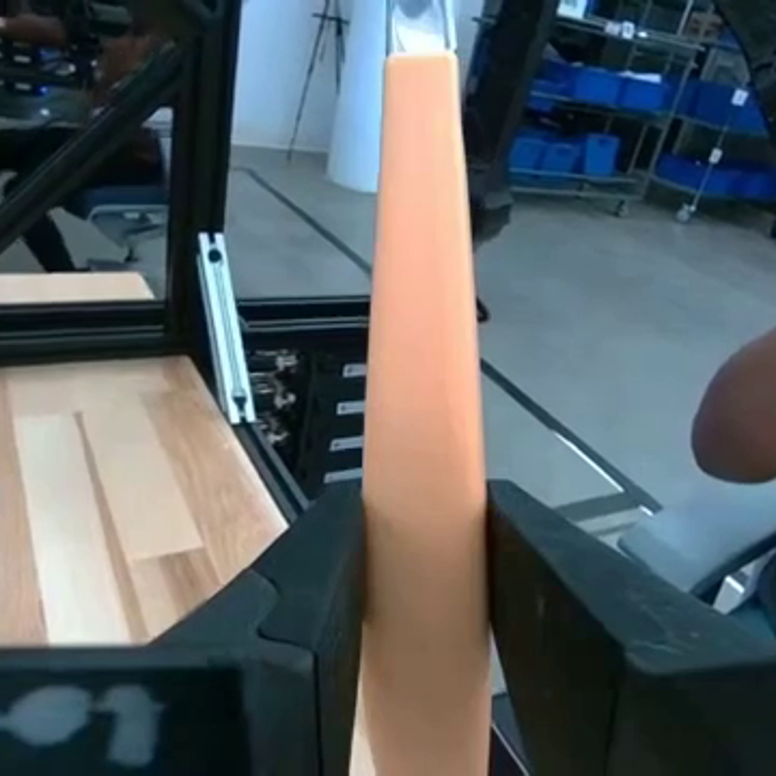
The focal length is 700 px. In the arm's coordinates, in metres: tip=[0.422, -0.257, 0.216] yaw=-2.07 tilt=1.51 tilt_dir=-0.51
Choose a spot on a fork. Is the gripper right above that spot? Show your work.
Fork: pixel (425, 324)
Where the gripper would land: (431, 519)
Gap right in the image ≈ -0.007 m
Gap up in the image ≈ 0.010 m
Image right, in the arm's axes = (cos(yaw), sin(yaw)) = (cos(-2.07), sin(-2.07)) = (-0.479, -0.878)
Image up, in the arm's axes = (-sin(yaw), cos(yaw)) = (0.878, -0.479)
Move = gap right × image right + gap up × image up = -0.007 × (-0.479, -0.878) + 0.010 × (0.878, -0.479) = (0.012, 0.001) m
Target = tip + move = (0.422, -0.257) + (0.012, 0.001) = (0.434, -0.256) m
Distance to move = √(0.012² + 0.001²) = 0.012 m
Lined up (within 0.02 m)? 0.012 < 0.02, so yes
